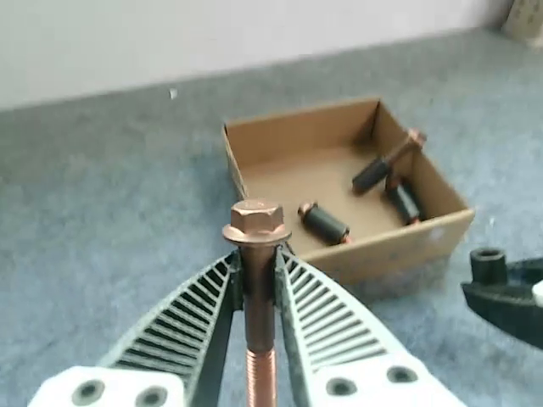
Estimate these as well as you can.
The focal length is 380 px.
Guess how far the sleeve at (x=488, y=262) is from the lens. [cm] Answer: 20.6 centimetres.
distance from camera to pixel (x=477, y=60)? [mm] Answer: 483 millimetres.
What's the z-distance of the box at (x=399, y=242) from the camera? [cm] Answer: 25.2 centimetres.
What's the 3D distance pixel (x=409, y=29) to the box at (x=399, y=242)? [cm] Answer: 37.8 centimetres.
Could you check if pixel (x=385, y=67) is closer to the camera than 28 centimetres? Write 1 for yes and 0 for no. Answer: 0
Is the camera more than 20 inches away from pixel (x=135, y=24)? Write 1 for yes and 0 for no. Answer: 0
